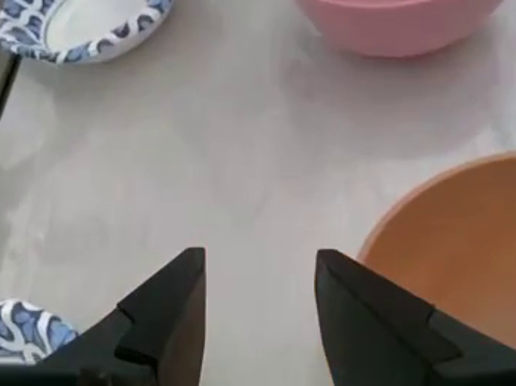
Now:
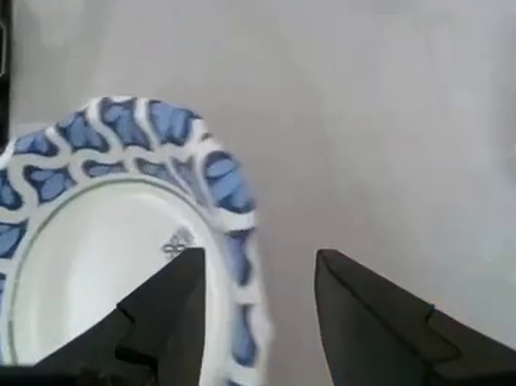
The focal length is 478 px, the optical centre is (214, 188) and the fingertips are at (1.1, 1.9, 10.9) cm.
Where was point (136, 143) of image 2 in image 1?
[35, 342]
